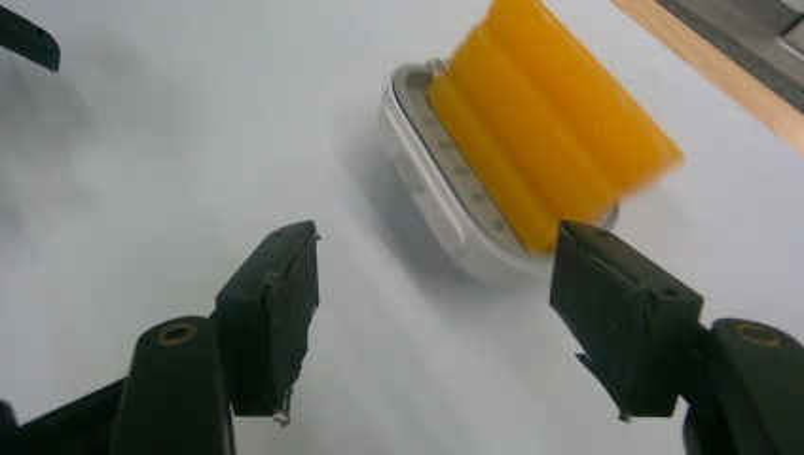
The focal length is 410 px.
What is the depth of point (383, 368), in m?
0.199
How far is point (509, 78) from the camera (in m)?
0.187
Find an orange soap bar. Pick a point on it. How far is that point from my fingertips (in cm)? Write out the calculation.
Where the fingertips would meet: pixel (433, 251), depth ~ 11.2 cm
Orange soap bar: pixel (562, 145), depth ~ 17.7 cm
Forward = object depth - fingertip depth = 17.7 - 11.2 = 6.5 cm
Right of the fingertips ~ 6.0 cm
Down from the fingertips ~ -4.2 cm
Total distance = sqrt(forward**2 + right**2 + down**2) = sqrt(6.5**2 + 6.0**2 + (-4.2)**2) = 9.8 cm
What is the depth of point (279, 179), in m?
0.243
